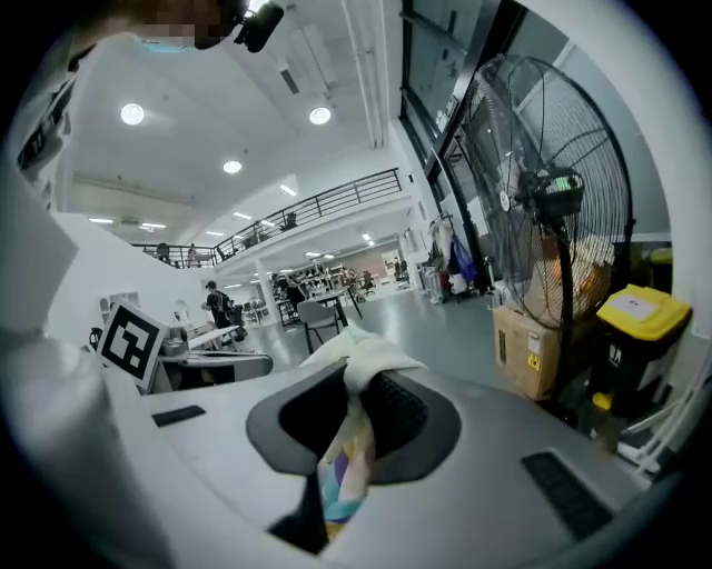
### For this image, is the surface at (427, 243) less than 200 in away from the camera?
Yep.

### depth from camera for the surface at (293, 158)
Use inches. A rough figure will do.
165 in.

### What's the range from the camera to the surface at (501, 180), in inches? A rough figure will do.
54 in.

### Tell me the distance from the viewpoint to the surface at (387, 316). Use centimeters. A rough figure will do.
308 cm.

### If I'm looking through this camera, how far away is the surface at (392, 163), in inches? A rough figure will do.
175 in.

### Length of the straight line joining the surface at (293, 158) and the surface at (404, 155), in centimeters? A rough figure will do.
321 cm.

